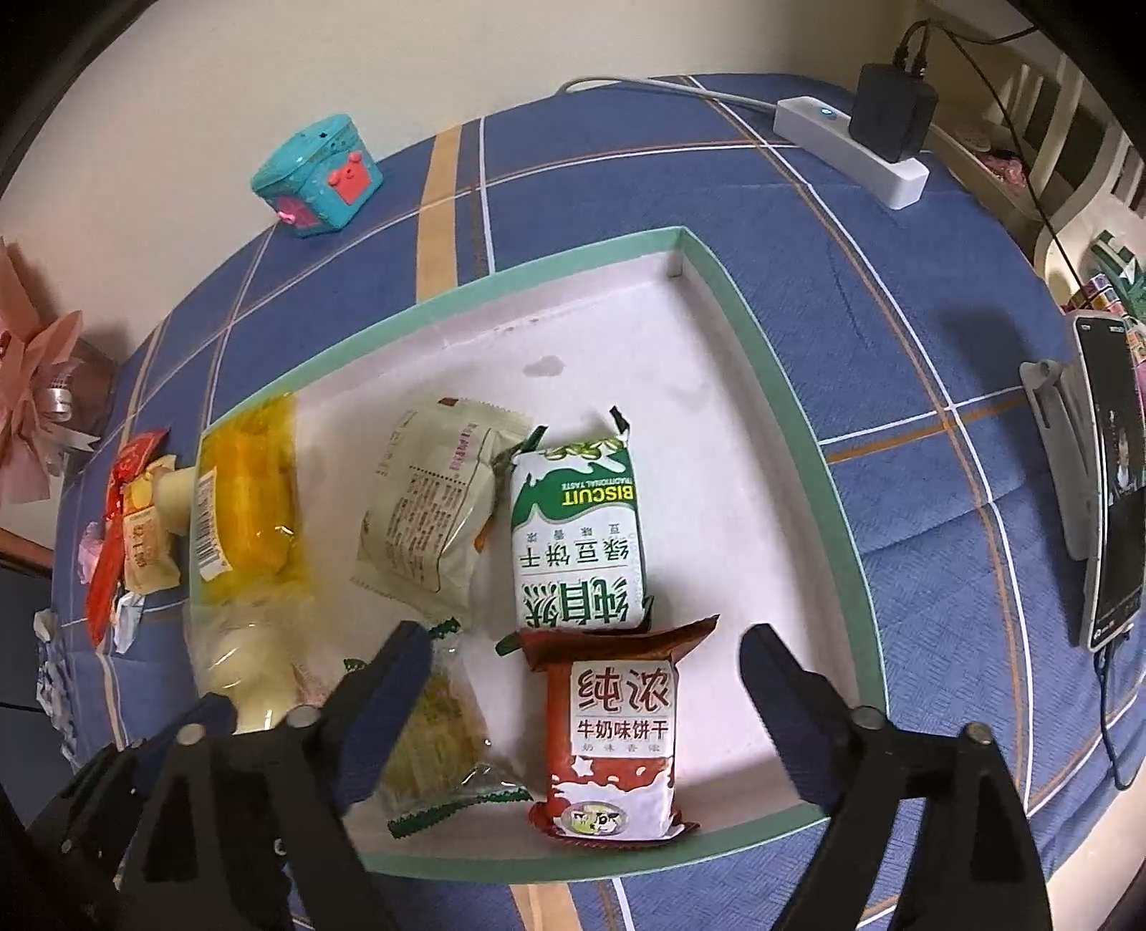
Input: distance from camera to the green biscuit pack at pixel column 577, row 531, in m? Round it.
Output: approx. 0.14 m
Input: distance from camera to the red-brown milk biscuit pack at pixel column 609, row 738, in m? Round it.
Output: approx. 0.12 m
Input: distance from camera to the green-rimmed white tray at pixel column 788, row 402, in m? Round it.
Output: approx. 0.14 m
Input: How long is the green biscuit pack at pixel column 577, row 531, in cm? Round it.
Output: approx. 6 cm
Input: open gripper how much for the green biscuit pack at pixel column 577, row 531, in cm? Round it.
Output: approx. 4 cm
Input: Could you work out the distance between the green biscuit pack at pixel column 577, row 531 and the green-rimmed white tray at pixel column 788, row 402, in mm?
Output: approx. 84 mm
